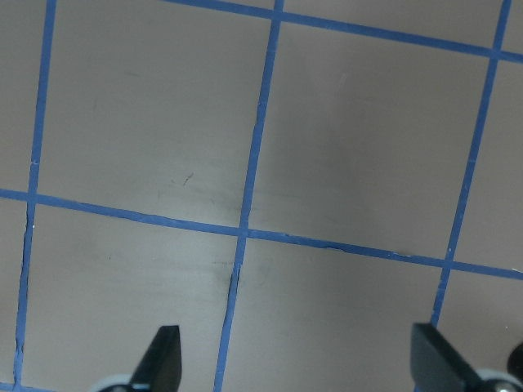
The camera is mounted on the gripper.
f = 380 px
Input: Tell me the sideways offset of the blue tape grid at pixel (246, 233) relative to the end effector. Round it. Say it as you would aloud.
Output: three centimetres left
Input: In the approach direction, what's the distance between the fingertips and the blue tape grid at pixel (246, 233)? Round it. Say it as you would aloud.
Output: twenty-seven centimetres
